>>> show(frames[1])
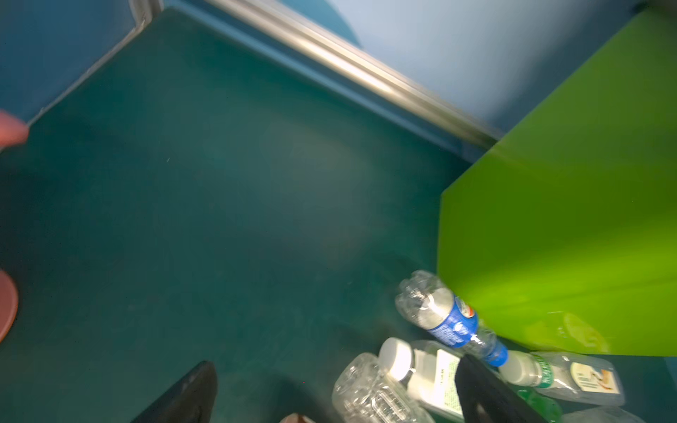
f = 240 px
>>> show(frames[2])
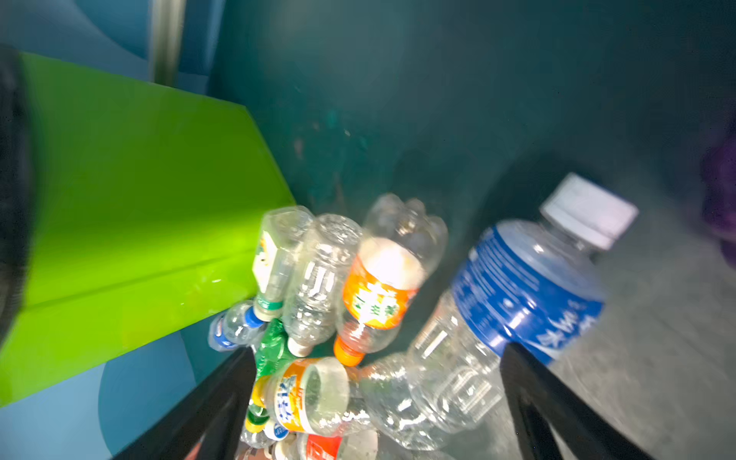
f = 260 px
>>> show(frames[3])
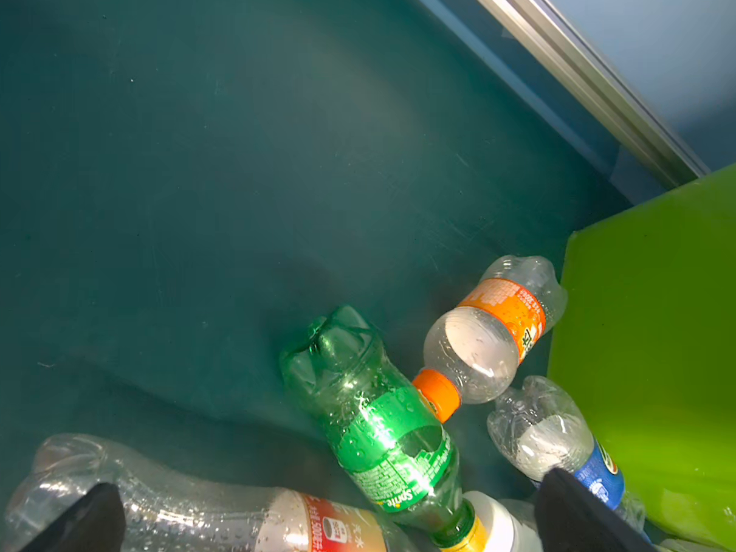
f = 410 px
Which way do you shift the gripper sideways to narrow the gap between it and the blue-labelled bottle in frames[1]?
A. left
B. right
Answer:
B. right
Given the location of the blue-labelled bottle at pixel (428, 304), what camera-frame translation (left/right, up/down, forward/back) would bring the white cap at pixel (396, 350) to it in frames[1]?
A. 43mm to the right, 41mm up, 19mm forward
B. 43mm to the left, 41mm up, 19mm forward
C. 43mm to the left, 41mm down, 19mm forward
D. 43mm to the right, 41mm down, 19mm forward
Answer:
A. 43mm to the right, 41mm up, 19mm forward
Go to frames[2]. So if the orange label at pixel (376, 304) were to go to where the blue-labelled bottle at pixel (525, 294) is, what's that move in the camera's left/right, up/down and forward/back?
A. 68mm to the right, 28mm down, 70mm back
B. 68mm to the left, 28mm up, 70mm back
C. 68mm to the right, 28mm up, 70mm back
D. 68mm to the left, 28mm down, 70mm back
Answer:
C. 68mm to the right, 28mm up, 70mm back
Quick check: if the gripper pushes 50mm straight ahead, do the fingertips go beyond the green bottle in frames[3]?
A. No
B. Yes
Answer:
A. No
